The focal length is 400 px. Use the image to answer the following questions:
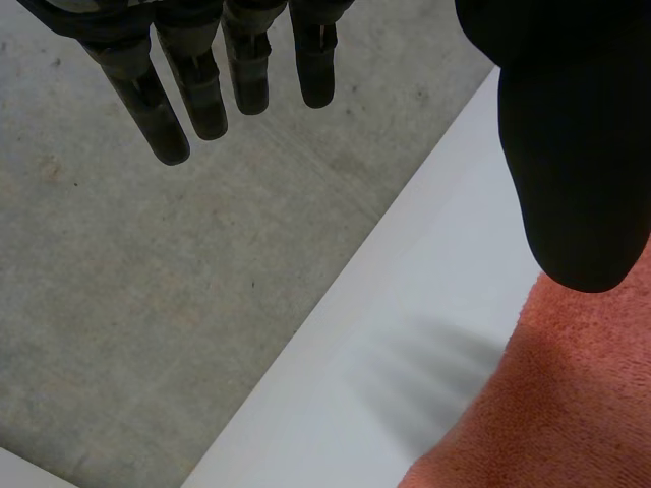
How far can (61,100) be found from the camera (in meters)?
0.526

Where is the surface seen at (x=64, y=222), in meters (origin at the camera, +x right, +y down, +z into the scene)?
(-0.352, -0.034, 0.532)

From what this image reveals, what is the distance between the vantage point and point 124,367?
0.560 metres

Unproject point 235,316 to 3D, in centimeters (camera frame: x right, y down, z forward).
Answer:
(-13.7, 10.4, 60.2)

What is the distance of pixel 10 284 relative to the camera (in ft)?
1.693

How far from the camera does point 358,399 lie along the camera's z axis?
358 mm

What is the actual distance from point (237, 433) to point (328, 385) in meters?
0.208

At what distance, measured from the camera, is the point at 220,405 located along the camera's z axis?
1.969 feet

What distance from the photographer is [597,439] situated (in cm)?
18.5

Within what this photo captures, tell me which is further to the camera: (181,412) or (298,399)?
(181,412)

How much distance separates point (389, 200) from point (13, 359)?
58.2 centimetres

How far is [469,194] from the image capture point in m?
0.452

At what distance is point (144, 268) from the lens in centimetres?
56.3

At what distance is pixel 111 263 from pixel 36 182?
14.0cm

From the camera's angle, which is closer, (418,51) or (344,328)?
(344,328)

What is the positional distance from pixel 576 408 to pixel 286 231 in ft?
1.550

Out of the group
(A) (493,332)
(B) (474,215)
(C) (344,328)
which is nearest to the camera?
(A) (493,332)

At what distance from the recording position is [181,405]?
584mm

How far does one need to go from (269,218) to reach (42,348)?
1.158ft

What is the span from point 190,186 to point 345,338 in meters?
0.313

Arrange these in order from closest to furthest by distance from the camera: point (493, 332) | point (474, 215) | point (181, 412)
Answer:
point (493, 332) → point (474, 215) → point (181, 412)

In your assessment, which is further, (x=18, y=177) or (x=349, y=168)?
(x=349, y=168)

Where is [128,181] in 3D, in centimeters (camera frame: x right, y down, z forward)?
(-27.5, -9.2, 55.3)
